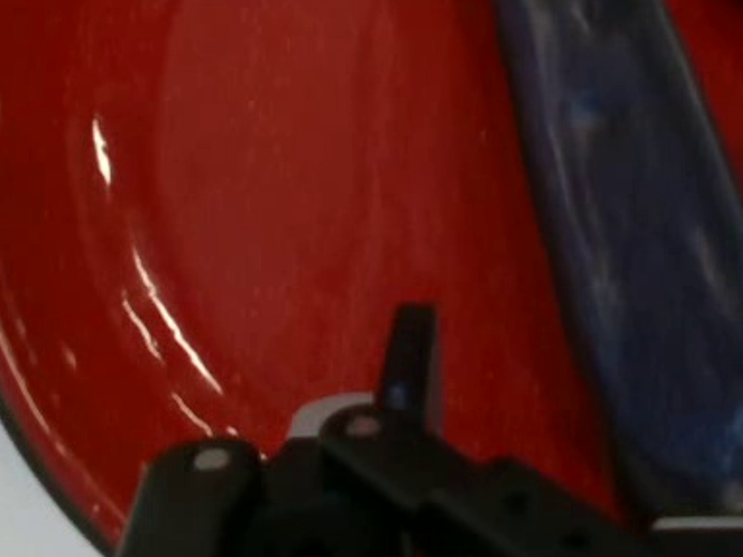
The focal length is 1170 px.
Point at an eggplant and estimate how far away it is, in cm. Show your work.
Location: (660, 291)
Endpoints: (518, 111), (690, 64)
Size in the image = sqrt((690 - 518)^2 + (111 - 64)^2) = 178 px
Actual size: about 3.4 cm
Distance from the camera = focal length * actual size / size in the image = 1170 * 3.4 / 178 = 22.3 cm
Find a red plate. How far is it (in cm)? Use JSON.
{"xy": [221, 113], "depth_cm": 26.6}
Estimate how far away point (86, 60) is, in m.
0.26
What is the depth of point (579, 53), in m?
0.22
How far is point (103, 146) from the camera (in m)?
0.26
